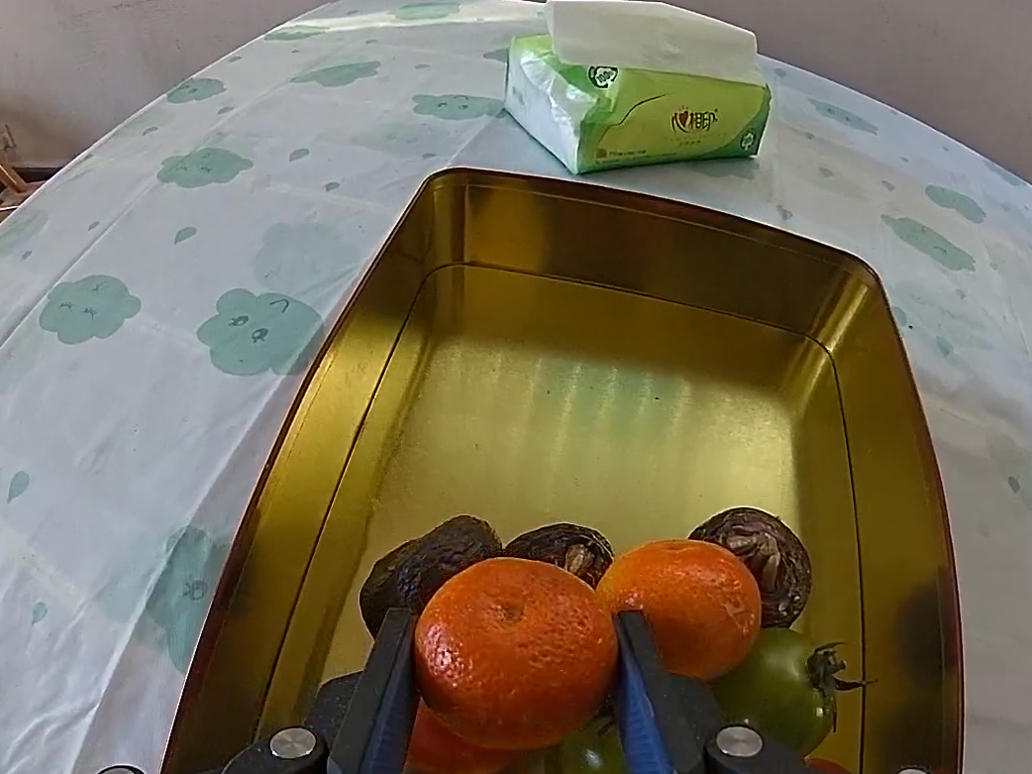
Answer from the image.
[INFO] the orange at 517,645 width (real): 3.5 cm
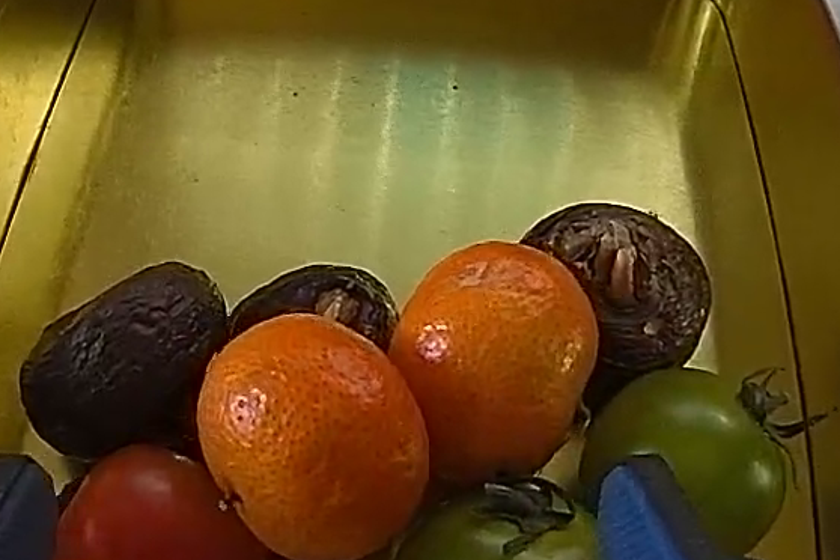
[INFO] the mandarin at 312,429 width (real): 3.1 cm
